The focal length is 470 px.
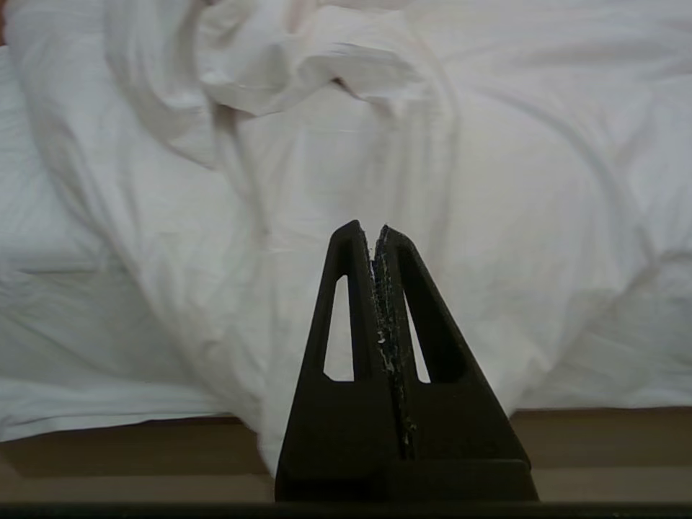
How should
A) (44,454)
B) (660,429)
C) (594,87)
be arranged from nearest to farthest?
(594,87), (660,429), (44,454)

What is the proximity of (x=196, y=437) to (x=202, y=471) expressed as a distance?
7.0 cm

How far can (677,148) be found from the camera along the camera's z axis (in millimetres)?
432

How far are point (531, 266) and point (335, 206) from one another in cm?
16.7

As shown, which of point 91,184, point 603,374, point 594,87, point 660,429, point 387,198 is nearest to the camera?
point 387,198

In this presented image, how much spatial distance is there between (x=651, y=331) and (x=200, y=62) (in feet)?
1.662

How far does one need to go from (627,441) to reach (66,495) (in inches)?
37.15

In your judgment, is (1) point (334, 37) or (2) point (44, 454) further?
(2) point (44, 454)

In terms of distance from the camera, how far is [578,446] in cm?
77.0

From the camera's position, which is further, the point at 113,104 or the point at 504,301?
the point at 113,104

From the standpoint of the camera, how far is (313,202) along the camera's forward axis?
0.347 m

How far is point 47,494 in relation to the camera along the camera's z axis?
776 mm

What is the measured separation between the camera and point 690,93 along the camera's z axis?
0.479 m

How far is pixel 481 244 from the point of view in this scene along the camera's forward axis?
1.217 feet

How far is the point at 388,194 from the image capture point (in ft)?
1.028

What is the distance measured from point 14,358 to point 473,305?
1.694ft

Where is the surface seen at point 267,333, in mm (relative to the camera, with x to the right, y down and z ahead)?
(-58, 54, 337)

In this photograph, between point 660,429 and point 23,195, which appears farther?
point 660,429

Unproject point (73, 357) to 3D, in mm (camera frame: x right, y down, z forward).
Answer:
(-313, 112, 526)

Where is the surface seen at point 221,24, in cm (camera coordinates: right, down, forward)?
(-10.1, -19.0, 37.5)

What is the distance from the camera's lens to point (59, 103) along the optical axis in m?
0.458

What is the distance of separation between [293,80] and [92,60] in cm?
29.5

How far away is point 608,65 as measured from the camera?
47.8cm
